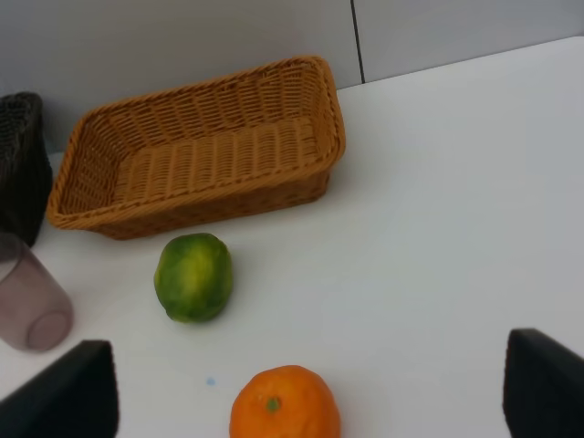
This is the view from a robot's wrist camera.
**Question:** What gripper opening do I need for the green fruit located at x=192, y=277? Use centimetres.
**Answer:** Approx. 5.9 cm.

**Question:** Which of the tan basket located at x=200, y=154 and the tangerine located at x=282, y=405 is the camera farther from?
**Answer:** The tan basket.

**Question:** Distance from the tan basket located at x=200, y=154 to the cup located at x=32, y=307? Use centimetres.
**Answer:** Approx. 23.1 cm.

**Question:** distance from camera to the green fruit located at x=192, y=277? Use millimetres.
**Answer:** Approx. 403 mm.

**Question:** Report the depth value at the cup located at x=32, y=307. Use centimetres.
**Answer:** Approx. 41.0 cm.

